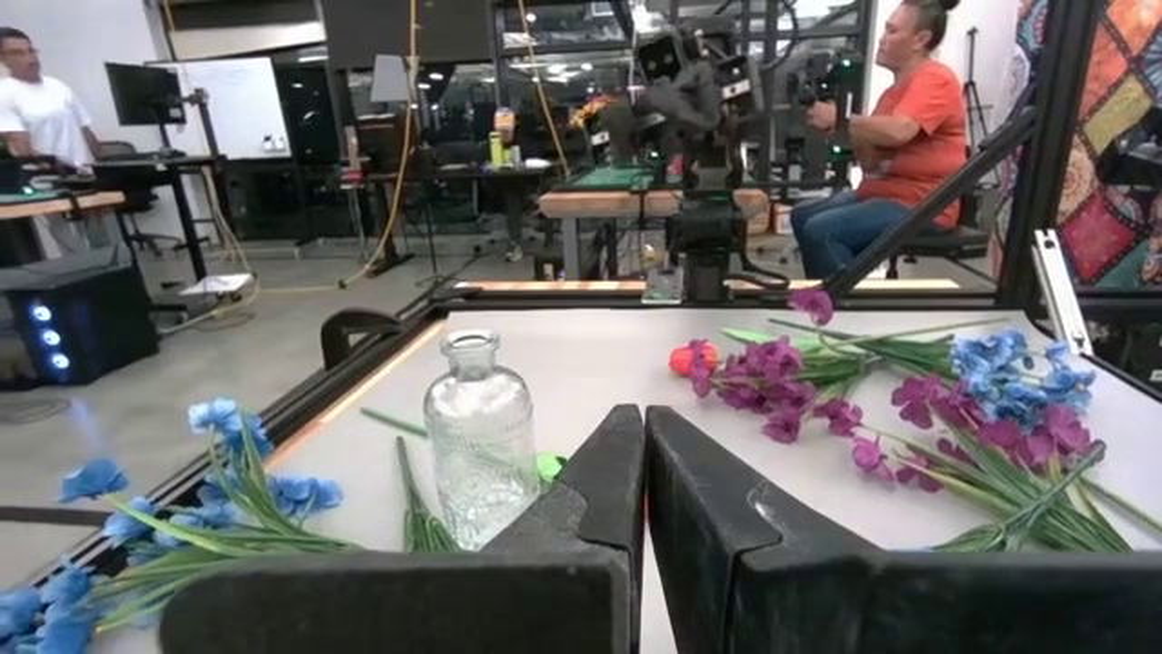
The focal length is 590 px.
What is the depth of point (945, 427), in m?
0.460
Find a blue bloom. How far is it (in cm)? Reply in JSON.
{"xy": [98, 480], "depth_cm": 32.5}
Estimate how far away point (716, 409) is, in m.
0.514
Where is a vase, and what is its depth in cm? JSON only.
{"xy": [478, 402], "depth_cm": 34.0}
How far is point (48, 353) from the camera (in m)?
2.721
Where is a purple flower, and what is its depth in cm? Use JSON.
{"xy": [837, 409], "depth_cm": 46.9}
